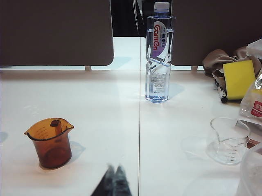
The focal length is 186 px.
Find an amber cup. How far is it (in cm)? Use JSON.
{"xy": [50, 142], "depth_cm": 27.0}
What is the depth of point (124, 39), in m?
1.287
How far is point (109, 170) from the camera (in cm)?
29.1
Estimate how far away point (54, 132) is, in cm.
32.0
